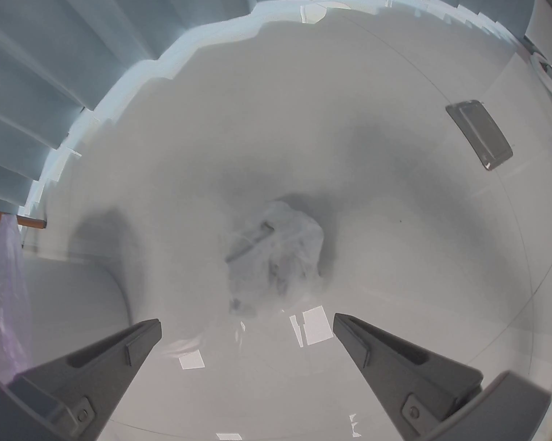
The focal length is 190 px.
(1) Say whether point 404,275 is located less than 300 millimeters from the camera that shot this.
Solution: yes
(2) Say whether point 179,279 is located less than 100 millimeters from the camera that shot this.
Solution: no
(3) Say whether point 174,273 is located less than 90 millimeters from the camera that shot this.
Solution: no
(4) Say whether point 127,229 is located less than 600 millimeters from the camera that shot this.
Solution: yes
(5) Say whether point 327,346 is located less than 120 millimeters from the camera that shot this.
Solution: no
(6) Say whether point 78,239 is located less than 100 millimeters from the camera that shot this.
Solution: no
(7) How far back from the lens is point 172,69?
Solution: approx. 339 millimeters
